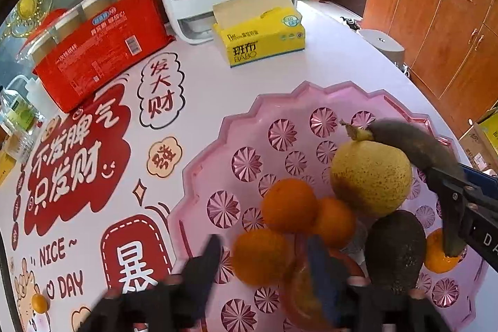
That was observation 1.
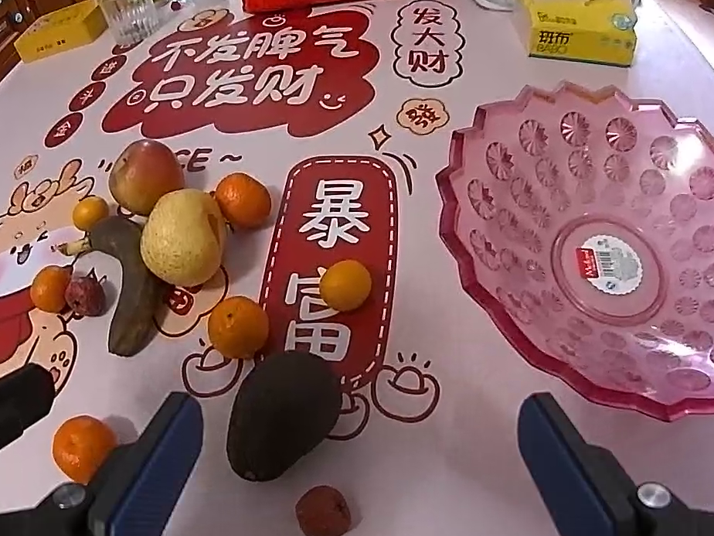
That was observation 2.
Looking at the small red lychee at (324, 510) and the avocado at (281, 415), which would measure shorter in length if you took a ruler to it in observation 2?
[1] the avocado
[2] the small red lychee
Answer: 2
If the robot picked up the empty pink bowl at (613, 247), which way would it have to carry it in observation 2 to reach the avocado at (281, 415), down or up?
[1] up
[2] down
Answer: 2
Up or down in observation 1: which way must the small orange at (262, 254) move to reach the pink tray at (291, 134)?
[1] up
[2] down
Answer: 1
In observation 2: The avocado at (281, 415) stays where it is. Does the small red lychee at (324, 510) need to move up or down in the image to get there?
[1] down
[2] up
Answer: 2
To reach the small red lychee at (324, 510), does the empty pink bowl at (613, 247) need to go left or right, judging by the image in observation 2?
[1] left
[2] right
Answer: 1
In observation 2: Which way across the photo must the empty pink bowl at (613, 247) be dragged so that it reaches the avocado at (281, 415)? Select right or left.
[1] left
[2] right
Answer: 1
